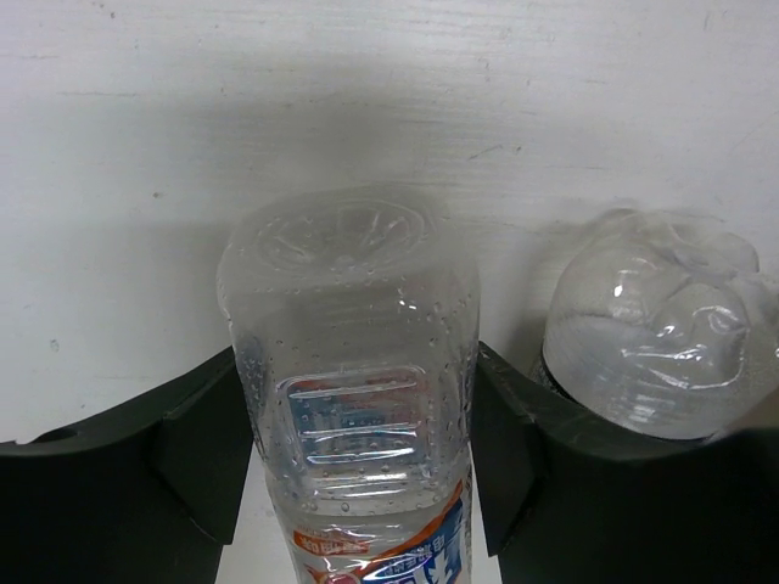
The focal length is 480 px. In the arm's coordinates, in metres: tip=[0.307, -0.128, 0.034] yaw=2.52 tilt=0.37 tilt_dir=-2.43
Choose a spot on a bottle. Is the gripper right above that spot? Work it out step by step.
Bottle: at (349, 286)
Going straight down, the gripper lands at: (363, 350)
Gap right in the picture ≈ -0.004 m
Gap up in the picture ≈ 0.033 m
Picture right, in the arm's axes = (cos(yaw), sin(yaw)) = (cos(2.52), sin(2.52)) = (-0.813, 0.582)
Picture up, in the arm's axes = (-sin(yaw), cos(yaw)) = (-0.582, -0.813)
Move = gap right × picture right + gap up × picture up = -0.004 × (-0.813, 0.582) + 0.033 × (-0.582, -0.813) = (-0.016, -0.029) m
Goal = tip + move = (0.307, -0.128) + (-0.016, -0.029) = (0.291, -0.157) m
Distance to move = √((-0.016)² + (-0.029)²) = 0.033 m
Lined up (within 0.02 m)? 0.033 ≥ 0.02, so no
